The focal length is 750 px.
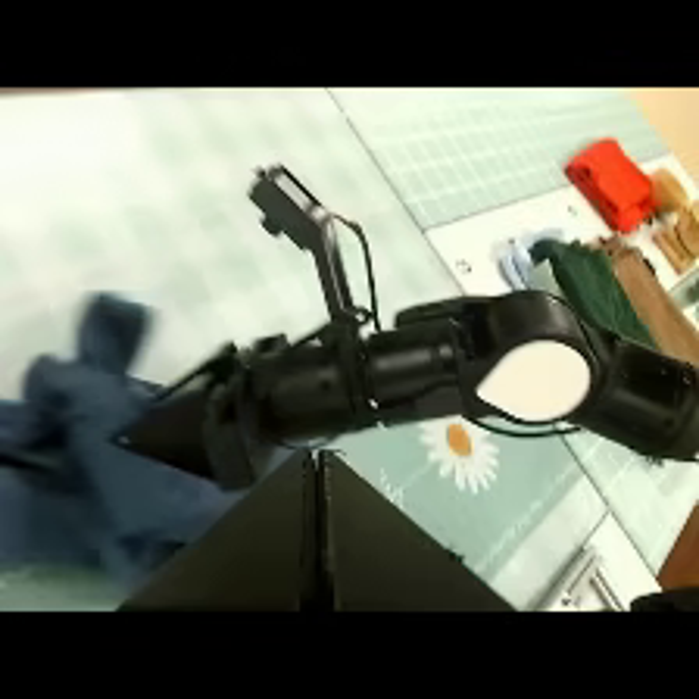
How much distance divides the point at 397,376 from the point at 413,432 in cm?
34.2

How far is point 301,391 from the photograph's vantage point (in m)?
0.452

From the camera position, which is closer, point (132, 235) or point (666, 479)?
point (132, 235)

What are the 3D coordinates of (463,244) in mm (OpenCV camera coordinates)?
(184, -157, 1006)

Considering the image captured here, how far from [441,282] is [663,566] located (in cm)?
45.1

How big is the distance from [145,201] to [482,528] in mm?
468

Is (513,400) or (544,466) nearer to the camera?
(513,400)

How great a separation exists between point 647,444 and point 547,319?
0.116 m

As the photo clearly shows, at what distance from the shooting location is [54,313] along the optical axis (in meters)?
0.595

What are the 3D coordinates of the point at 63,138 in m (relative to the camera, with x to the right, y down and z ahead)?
(-0.239, -0.204, 0.684)

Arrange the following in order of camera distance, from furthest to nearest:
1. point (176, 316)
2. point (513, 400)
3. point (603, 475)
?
point (603, 475) > point (176, 316) > point (513, 400)

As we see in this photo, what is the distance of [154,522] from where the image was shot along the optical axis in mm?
480

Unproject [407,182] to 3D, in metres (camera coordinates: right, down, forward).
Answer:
(0.108, -0.238, 0.996)

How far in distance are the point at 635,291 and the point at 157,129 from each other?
79.0 cm

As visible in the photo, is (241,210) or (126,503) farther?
(241,210)

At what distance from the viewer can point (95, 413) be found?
1.586 ft

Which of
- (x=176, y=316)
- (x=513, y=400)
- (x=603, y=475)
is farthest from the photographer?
(x=603, y=475)

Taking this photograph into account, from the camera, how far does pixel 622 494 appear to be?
3.128 feet

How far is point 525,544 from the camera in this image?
0.801 metres

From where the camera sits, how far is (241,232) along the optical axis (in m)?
0.765

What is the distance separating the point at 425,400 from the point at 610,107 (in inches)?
55.93

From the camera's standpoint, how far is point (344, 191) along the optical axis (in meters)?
0.903

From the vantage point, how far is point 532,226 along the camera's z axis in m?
1.150
